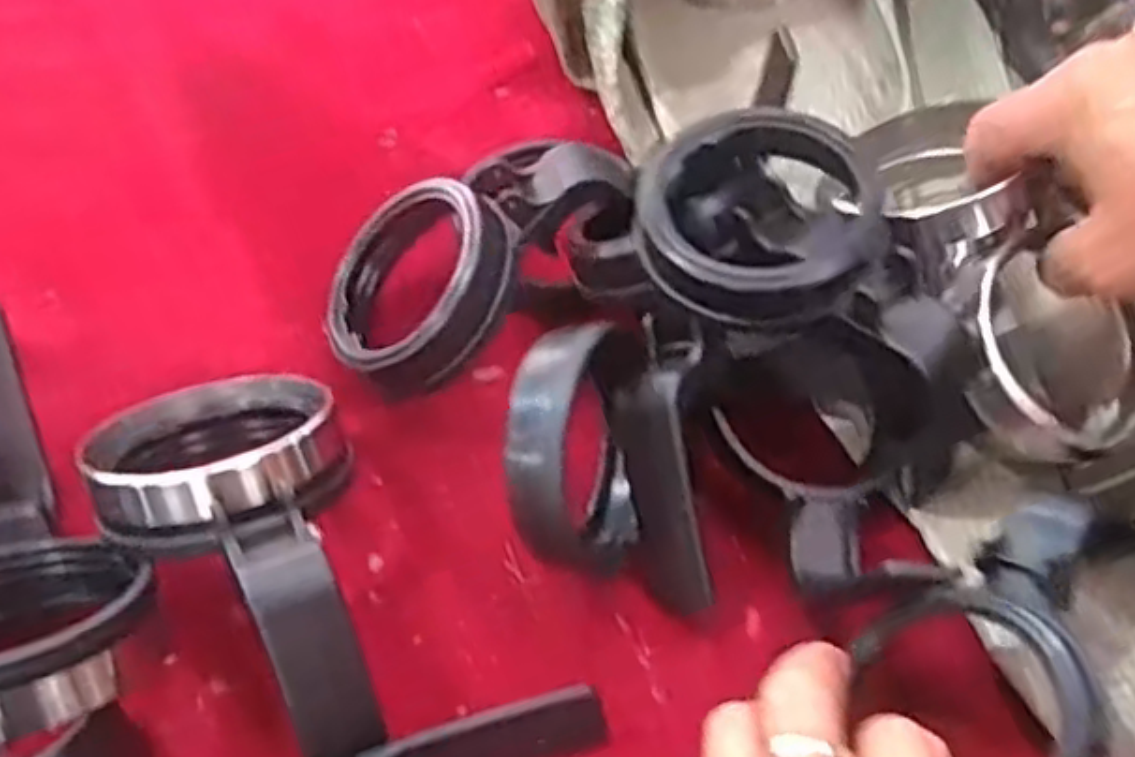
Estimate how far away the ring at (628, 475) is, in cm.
31.9
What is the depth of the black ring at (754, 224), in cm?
31.7
